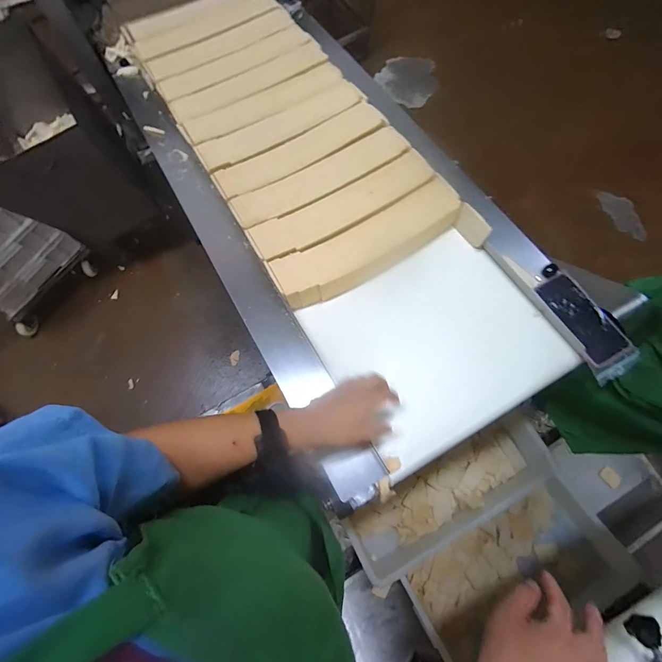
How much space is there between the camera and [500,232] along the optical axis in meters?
0.688

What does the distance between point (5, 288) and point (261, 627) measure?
5.671 feet

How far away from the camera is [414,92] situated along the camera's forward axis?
2.113 meters

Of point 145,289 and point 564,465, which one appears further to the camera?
point 145,289

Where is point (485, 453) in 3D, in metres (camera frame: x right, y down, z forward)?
(0.510, 0.405, 1.164)

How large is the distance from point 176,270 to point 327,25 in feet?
5.171

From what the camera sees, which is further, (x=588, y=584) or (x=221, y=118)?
(x=588, y=584)

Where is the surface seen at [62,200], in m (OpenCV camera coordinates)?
(-1.005, -0.489, 1.326)

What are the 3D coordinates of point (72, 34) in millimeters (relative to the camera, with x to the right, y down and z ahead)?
(-645, -741, 883)

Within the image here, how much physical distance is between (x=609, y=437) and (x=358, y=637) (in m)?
1.065

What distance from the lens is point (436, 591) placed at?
119.5cm

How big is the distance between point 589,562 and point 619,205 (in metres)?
1.729

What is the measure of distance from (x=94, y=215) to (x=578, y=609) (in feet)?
7.624

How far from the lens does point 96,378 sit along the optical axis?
1.552 m

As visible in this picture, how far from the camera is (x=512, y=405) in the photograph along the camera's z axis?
0.587 meters

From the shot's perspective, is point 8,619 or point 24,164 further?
point 24,164

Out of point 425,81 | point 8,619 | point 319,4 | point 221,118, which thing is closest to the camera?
point 8,619

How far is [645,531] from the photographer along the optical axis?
127.1cm

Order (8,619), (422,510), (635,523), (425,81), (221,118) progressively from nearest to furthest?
1. (8,619)
2. (221,118)
3. (422,510)
4. (635,523)
5. (425,81)

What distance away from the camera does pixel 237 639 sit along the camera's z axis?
0.195m

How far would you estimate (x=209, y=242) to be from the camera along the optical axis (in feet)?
2.238

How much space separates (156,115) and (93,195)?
772 millimetres

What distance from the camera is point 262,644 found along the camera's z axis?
0.204 meters
